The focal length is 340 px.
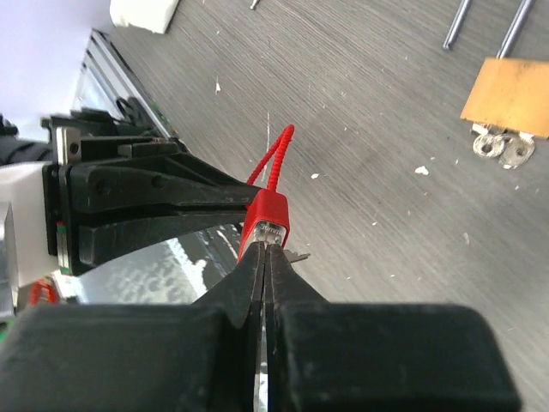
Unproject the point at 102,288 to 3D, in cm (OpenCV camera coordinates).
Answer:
(-34.4, 16.2, 68.9)

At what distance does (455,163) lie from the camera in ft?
0.87

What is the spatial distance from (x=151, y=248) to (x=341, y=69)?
0.41 metres

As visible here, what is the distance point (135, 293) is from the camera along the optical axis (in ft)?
1.98

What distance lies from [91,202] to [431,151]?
0.827 feet

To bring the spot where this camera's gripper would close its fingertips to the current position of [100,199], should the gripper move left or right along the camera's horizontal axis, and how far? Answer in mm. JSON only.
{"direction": "left", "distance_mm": 83}

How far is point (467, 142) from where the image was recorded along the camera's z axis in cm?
26.0

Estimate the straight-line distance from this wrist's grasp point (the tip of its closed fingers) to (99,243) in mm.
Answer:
89

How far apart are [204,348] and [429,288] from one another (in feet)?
0.96

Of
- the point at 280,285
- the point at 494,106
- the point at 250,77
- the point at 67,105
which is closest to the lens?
the point at 280,285

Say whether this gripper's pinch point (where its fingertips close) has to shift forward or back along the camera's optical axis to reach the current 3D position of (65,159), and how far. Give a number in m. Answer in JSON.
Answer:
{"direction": "forward", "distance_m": 0.020}

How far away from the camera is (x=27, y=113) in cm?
67.9

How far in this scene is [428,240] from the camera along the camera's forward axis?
0.928ft

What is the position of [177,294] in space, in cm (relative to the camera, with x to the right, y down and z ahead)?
(-14.3, 13.1, 51.8)

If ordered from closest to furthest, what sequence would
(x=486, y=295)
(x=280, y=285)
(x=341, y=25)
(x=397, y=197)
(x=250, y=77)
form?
(x=280, y=285) → (x=486, y=295) → (x=397, y=197) → (x=341, y=25) → (x=250, y=77)

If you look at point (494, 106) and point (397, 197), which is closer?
point (494, 106)

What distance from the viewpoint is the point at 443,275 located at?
0.28m

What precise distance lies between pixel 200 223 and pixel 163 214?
0.077ft

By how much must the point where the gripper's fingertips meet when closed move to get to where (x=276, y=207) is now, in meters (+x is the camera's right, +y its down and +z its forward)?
(0.006, -0.019, 0.023)

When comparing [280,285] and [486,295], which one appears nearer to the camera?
[280,285]

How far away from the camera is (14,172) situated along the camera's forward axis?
0.516 feet

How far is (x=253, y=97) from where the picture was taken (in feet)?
1.31

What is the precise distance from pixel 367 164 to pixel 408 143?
0.04 metres

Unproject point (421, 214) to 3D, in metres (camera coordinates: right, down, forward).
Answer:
(0.129, 0.004, 0.285)

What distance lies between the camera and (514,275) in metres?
0.25

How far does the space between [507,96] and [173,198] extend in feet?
0.76

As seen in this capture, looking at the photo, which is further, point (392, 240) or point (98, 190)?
point (392, 240)
